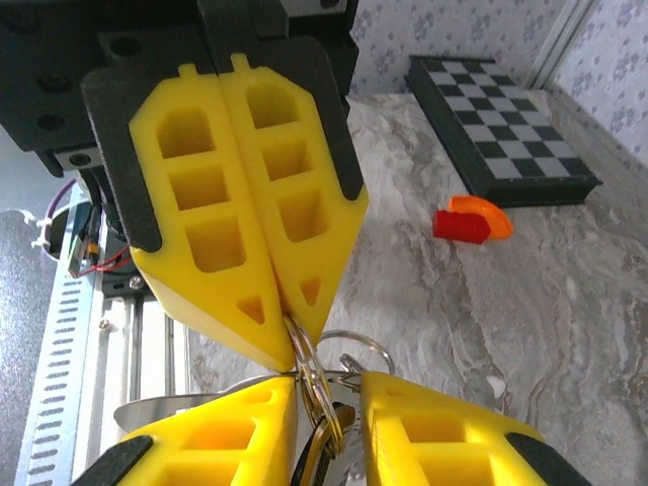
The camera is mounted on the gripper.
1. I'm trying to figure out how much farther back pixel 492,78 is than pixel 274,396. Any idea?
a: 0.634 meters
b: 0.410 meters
a: 0.634 meters
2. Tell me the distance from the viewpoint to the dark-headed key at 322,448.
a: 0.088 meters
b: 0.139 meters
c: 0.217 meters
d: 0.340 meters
a: 0.088 meters
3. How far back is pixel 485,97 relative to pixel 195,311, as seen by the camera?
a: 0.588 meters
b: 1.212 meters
a: 0.588 meters
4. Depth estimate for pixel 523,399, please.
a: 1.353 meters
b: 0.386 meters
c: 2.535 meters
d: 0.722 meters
b: 0.386 meters
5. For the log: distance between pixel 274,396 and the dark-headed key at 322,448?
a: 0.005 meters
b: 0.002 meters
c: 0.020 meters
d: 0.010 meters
c: 0.020 meters
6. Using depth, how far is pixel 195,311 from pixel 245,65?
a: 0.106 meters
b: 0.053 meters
b: 0.053 meters
